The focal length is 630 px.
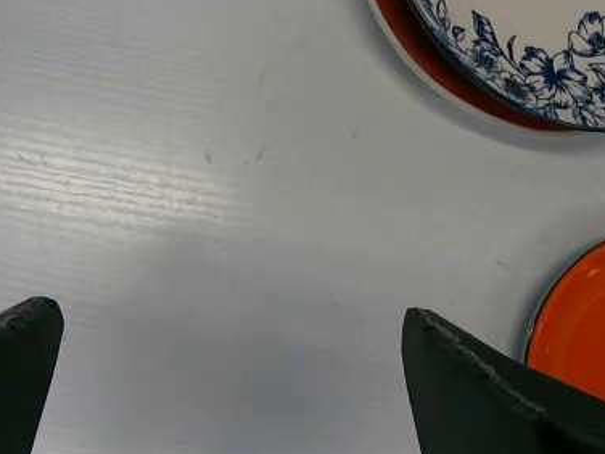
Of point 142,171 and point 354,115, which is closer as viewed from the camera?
point 142,171

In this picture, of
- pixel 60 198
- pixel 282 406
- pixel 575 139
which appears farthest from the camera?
pixel 575 139

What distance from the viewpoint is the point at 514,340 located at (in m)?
0.348

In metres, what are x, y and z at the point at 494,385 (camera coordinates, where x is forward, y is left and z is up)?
(0.096, -0.029, -0.024)

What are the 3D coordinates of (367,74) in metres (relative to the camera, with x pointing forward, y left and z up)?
(0.334, -0.033, 0.078)

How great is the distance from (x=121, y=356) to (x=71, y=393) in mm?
30

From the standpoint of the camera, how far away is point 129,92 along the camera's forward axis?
309mm

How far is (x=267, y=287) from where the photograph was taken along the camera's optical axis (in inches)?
12.66

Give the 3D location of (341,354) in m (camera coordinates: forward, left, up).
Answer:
(0.329, -0.020, -0.067)

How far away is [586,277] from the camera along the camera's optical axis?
0.339 metres

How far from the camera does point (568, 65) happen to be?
31.8cm

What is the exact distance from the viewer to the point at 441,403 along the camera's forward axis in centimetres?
11.8

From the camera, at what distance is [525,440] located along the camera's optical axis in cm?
8.3

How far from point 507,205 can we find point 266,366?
0.508 ft

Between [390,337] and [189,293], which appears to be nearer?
[189,293]

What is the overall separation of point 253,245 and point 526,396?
0.236 m

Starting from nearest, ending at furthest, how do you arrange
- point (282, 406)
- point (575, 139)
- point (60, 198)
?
1. point (60, 198)
2. point (282, 406)
3. point (575, 139)

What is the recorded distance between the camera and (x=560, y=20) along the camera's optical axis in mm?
319

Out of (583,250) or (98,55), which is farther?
(583,250)

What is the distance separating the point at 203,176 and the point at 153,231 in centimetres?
3.7

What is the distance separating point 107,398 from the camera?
0.999 feet

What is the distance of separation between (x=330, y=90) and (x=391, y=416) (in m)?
0.172

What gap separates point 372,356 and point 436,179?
99 mm
